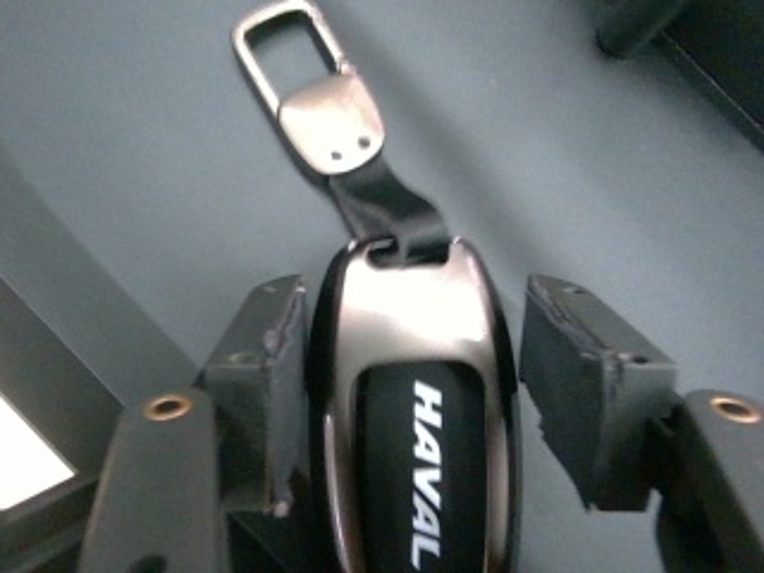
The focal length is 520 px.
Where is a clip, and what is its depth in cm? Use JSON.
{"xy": [328, 113], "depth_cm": 11.6}
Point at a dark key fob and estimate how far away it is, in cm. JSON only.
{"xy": [411, 378], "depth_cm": 8.4}
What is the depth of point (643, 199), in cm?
12.3
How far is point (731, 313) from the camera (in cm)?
12.2
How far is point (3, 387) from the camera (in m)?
0.11
